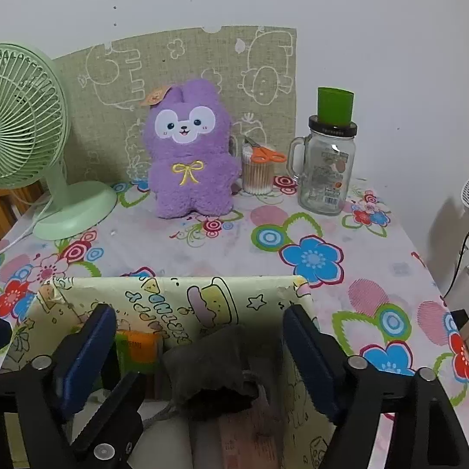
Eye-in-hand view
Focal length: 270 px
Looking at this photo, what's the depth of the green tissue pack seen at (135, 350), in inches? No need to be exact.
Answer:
7
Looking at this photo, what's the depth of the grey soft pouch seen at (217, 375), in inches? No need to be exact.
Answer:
6
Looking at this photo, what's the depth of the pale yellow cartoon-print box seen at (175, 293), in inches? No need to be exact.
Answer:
7
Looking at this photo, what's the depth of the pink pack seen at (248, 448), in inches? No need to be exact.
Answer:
6
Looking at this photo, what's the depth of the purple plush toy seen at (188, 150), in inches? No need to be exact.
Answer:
14
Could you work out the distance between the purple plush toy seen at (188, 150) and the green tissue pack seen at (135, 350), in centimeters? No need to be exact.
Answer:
27
